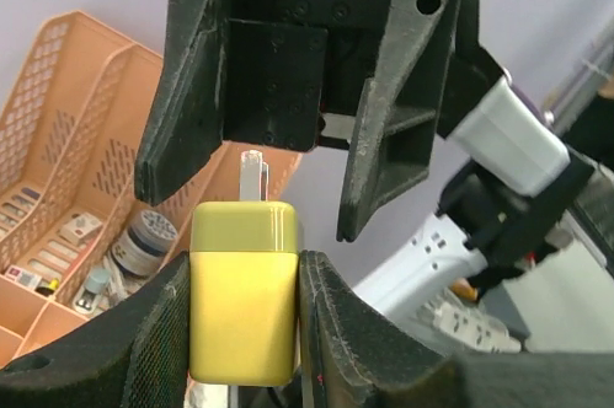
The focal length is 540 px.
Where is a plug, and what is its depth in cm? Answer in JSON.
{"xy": [244, 290], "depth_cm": 11.0}
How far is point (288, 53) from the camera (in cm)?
20.4
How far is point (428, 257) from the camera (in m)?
0.54
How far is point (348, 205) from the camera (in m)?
0.14
